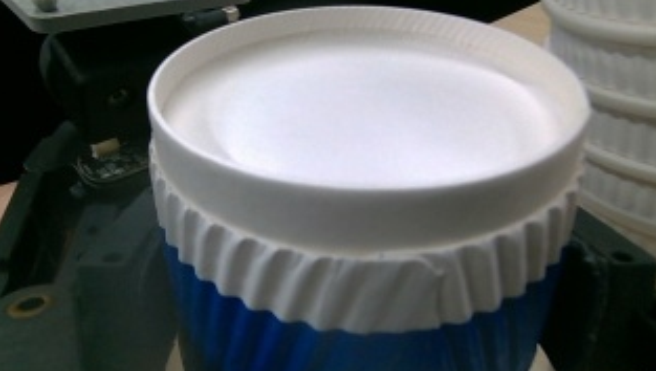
the white lid at 365,120 or the surface at 82,47 nearer to camera
the white lid at 365,120

Depth-wise, which is further back, the surface at 589,193 or the surface at 652,279?
the surface at 589,193

What is the distance between the camera and the surface at 447,86? Roughly is fine.
roughly 76 mm

Checking: how far is the surface at 227,353 from my camera right now? Roughly is fine.
roughly 64 mm

How far is the surface at 248,53 from me, looking through this camera? Roughly is fine.
roughly 83 mm

Along the viewing direction, how far away is the surface at 49,311? Roughly is fine.
roughly 60 mm

